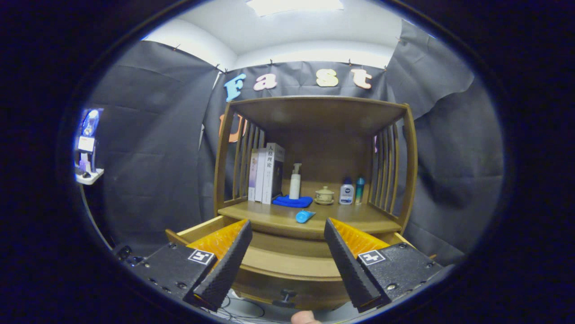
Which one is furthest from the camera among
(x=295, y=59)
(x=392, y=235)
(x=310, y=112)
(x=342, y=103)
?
(x=295, y=59)

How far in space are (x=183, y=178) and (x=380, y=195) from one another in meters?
1.282

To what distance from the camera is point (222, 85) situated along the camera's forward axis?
1224mm

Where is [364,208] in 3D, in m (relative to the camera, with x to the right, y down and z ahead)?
(0.287, 0.203, 0.495)

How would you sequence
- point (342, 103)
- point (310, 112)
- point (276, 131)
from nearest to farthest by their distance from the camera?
point (342, 103)
point (310, 112)
point (276, 131)

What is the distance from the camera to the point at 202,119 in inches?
42.77

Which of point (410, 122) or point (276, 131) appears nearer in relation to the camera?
point (410, 122)

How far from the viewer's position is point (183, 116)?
878 millimetres

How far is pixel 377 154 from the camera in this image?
0.540m

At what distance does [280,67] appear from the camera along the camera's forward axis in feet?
3.851

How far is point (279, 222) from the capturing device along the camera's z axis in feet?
1.166

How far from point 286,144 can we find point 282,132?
0.245 ft

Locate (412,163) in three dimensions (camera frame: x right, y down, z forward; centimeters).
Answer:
(30.8, 0.0, 27.0)

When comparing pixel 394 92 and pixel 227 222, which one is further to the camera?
pixel 394 92

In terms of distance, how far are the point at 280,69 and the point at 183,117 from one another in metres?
1.062

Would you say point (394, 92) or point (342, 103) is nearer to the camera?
point (342, 103)

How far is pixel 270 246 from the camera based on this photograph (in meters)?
0.343

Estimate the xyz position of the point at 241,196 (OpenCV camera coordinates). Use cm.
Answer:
(-19.4, 14.5, 52.4)

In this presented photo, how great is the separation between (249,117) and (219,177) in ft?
0.942

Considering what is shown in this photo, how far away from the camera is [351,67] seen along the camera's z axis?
1.050 metres

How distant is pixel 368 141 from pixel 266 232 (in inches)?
23.86

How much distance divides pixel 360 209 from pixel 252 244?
416 mm

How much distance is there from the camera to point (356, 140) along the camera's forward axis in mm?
624
